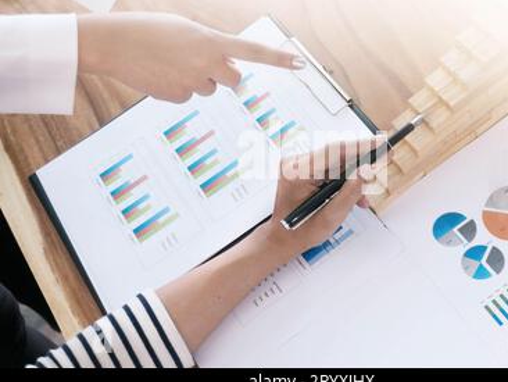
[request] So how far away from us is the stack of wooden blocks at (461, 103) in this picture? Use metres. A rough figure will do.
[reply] about 0.85 metres
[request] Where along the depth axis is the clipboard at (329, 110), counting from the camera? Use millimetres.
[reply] about 872 millimetres
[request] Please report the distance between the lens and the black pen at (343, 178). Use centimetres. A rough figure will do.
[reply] about 83 centimetres
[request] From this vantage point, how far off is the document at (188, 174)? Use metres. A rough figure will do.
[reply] about 0.88 metres
